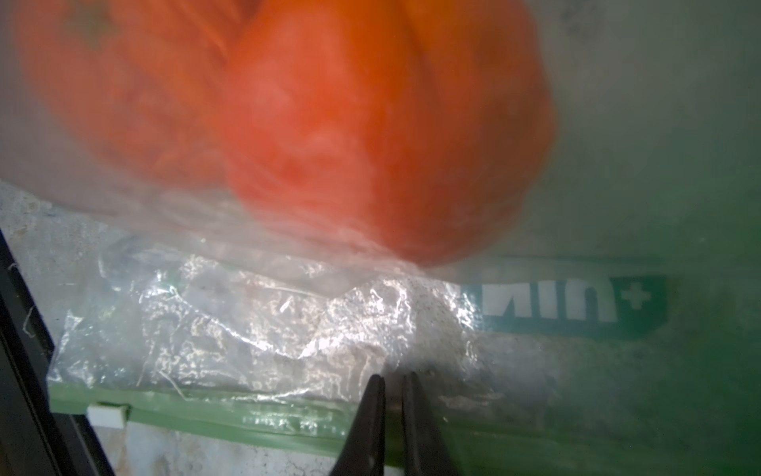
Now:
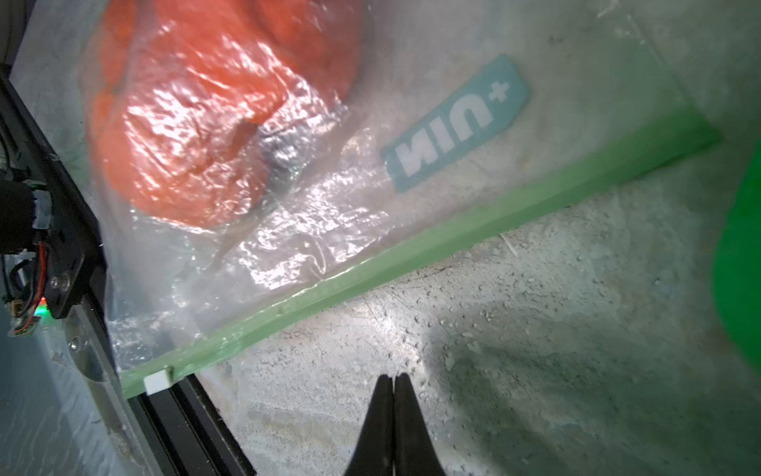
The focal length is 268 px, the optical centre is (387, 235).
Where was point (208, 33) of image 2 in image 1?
moved
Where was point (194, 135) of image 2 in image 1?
moved
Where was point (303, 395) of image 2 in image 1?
out of view
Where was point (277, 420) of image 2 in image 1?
out of view
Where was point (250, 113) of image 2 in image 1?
moved
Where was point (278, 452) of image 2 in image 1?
out of view
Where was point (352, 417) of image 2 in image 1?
out of view
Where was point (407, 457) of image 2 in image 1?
on the gripper
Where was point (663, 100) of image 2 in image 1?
out of view
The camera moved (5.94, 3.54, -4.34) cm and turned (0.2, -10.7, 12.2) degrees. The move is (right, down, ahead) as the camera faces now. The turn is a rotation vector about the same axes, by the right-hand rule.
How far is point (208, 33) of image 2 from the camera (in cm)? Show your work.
In image 1: it moved, so can't triangulate
Depth by eye ≈ 8.8 cm
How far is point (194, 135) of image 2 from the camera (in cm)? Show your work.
In image 1: it moved, so can't triangulate
Depth by eye ≈ 10.1 cm
